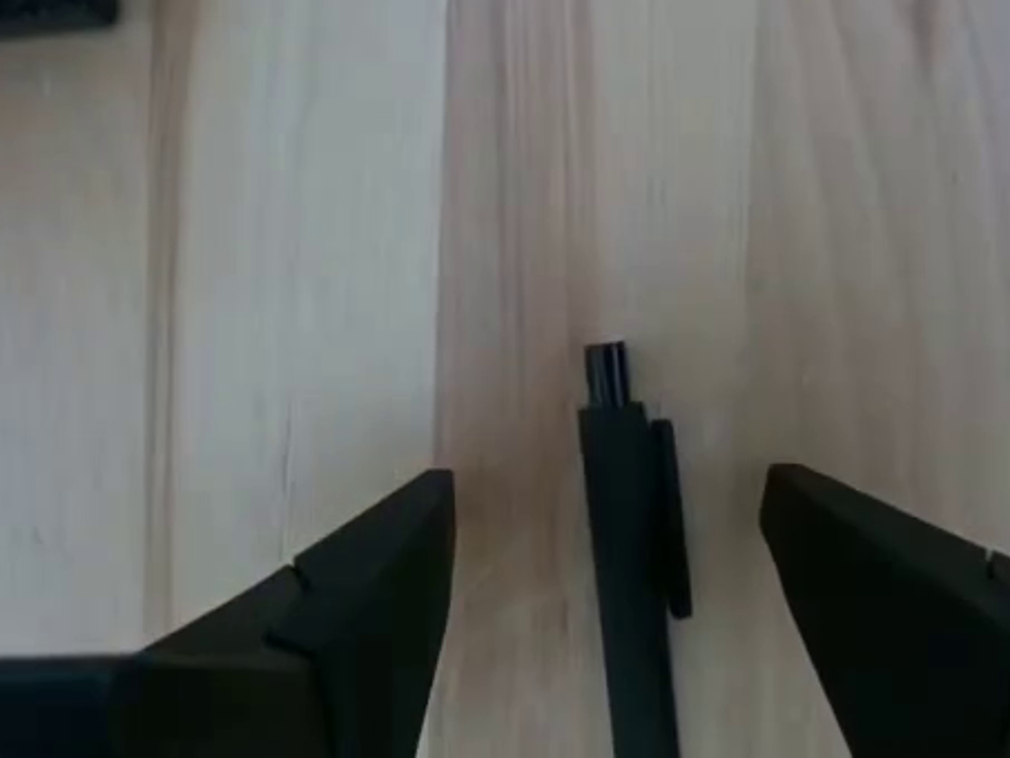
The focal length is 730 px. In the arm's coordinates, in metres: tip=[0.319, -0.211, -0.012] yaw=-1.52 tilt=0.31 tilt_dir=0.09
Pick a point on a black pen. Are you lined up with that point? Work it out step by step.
Black pen: pixel (629, 558)
Going straight down, the gripper lands at: (608, 490)
Gap right in the picture ≈ 0.003 m
Gap up in the picture ≈ -0.009 m
Picture right, in the arm's axes = (cos(yaw), sin(yaw)) = (cos(-1.52), sin(-1.52)) = (0.051, -0.999)
Picture up, in the arm's axes = (-sin(yaw), cos(yaw)) = (0.999, 0.051)
Move = gap right * picture right + gap up * picture up = 0.003 * (0.051, -0.999) + (-0.009) * (0.999, 0.051) = (-0.009, -0.003) m
Goal = tip + move = (0.319, -0.211) + (-0.009, -0.003) = (0.310, -0.214) m
Length of the move = sqrt((-0.009)^2 + (-0.003)^2) = 0.009 m
Lined up (within 0.02 m)? 0.009 < 0.02, so yes
